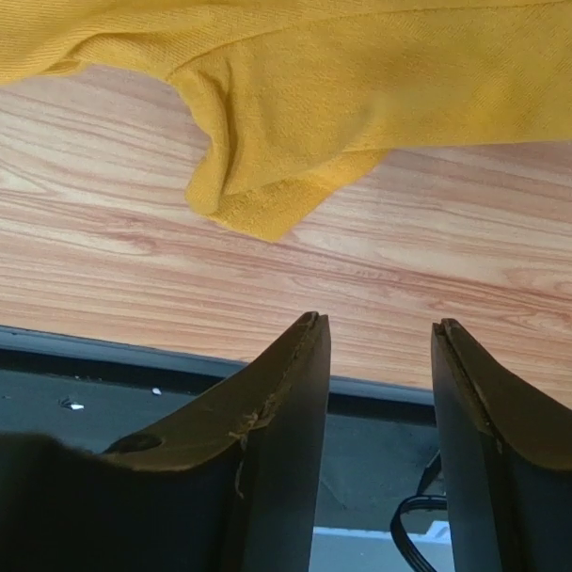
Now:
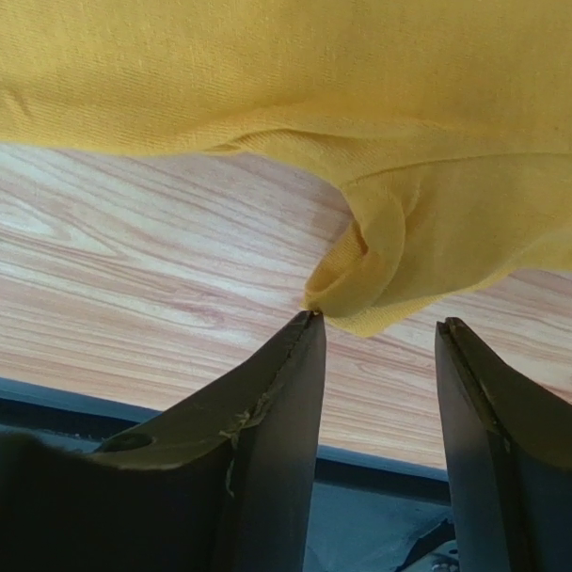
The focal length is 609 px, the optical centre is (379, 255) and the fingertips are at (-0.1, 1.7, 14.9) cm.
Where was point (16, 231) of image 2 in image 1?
out of view
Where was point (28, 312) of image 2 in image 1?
out of view
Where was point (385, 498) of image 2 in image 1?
[374, 423]
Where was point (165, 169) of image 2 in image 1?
[53, 102]
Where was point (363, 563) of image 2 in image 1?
[377, 495]
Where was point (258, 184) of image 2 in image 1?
[134, 105]
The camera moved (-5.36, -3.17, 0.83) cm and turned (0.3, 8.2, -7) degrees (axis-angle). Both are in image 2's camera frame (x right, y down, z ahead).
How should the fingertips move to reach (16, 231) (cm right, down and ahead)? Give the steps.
Match in image 1: out of view, so can't triangulate
Depth by eye ≈ 14.8 cm
Right of the camera = (x - centre x) * depth / focal length = (16 - 379) * 14.8 / 609 = -8.8 cm
Down from the camera = (y - centre y) * depth / focal length = (231 - 255) * 14.8 / 609 = -0.6 cm
From the fingertips = (right, down, depth) - fingertips = (-8.8, -0.6, 14.8) - (-0.1, 1.7, 14.9) = (-8.7, -2.3, -0.1) cm
Between the fingers? no
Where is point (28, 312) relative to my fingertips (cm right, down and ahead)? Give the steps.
Match in image 1: out of view, so can't triangulate
Depth by eye ≈ 17.0 cm
Right of the camera = (x - centre x) * depth / focal length = (28 - 379) * 17.0 / 609 = -9.8 cm
Down from the camera = (y - centre y) * depth / focal length = (312 - 255) * 17.0 / 609 = 1.6 cm
From the fingertips = (right, down, depth) - fingertips = (-9.8, 1.6, 17.0) - (-0.1, 1.7, 14.9) = (-9.7, -0.1, 2.1) cm
Between the fingers? no
